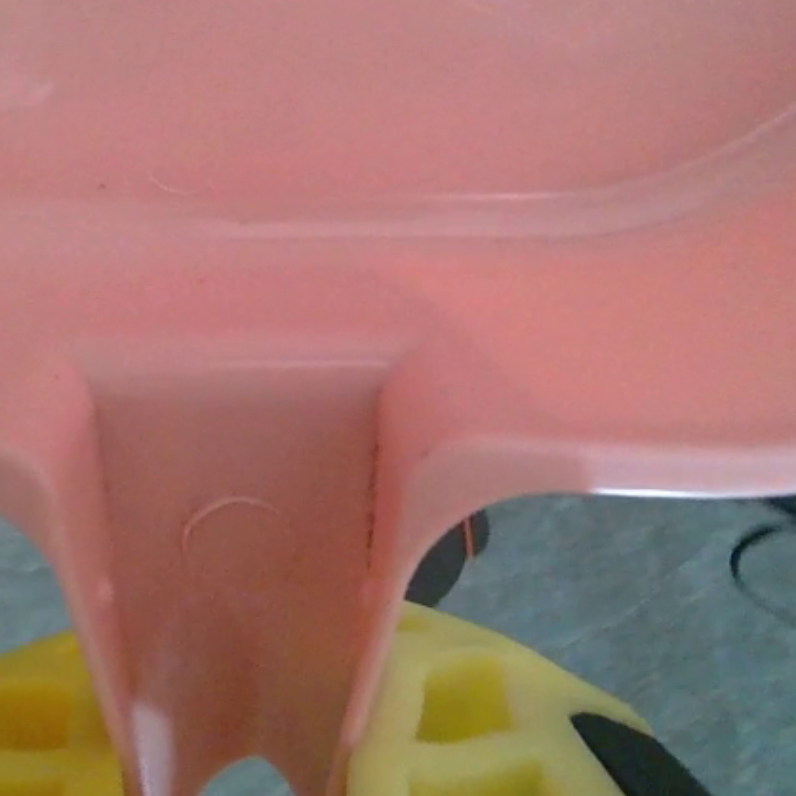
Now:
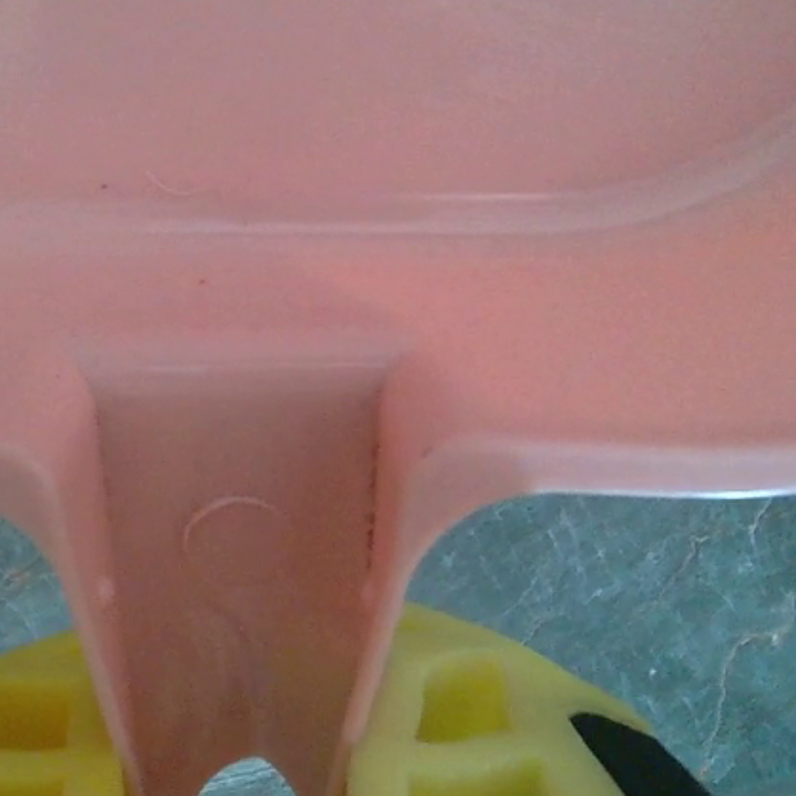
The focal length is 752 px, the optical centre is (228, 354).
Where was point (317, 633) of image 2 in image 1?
moved
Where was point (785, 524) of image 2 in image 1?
hidden
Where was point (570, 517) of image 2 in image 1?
hidden
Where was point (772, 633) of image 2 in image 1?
out of view
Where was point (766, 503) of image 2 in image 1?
hidden
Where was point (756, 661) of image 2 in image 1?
out of view
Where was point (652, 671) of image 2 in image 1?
out of view
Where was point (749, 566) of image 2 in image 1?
out of view
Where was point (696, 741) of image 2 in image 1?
out of view
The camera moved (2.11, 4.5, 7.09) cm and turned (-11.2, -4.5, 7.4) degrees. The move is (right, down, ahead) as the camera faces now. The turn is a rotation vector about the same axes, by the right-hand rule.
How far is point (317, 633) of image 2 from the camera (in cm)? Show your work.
Same point in image 1: it moved, so can't triangulate
Estimated depth ≈ 5.2 cm
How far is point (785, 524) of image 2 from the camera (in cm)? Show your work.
Same point in image 1: hidden, so can't triangulate
Estimated depth ≈ 46.6 cm
